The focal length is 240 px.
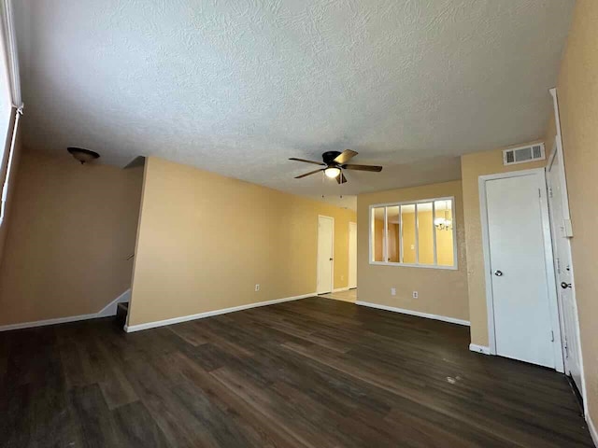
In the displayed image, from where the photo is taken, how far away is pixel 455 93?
81.0 inches

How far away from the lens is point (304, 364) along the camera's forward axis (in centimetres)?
260

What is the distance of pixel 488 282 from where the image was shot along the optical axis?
9.71ft

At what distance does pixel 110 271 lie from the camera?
4270mm

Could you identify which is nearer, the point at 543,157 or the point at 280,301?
the point at 543,157

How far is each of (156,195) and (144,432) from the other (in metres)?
3.04

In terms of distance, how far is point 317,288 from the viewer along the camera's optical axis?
6.52 metres

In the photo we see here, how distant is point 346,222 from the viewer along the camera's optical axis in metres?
7.68

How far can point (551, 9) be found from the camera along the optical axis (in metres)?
1.35

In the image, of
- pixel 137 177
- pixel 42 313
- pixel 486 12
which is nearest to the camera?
pixel 486 12

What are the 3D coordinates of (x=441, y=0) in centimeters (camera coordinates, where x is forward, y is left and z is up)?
(131, -76, 120)

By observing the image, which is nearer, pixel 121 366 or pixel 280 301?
pixel 121 366

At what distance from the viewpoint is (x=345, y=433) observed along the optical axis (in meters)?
1.62

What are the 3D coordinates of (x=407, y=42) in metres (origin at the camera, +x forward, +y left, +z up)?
(1.57, -0.70, 1.17)

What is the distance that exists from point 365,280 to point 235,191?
3.36 metres

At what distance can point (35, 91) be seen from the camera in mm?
2195

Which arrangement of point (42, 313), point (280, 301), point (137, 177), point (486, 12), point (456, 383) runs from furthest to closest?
1. point (280, 301)
2. point (137, 177)
3. point (42, 313)
4. point (456, 383)
5. point (486, 12)

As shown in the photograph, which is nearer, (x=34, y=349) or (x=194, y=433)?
(x=194, y=433)

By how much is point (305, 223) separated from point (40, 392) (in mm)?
5067

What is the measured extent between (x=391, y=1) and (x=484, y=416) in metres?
2.82

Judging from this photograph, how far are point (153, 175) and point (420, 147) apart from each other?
12.5ft

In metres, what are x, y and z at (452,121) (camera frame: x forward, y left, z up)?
(2.49, -1.57, 1.04)

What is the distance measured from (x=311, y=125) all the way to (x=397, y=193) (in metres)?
3.19
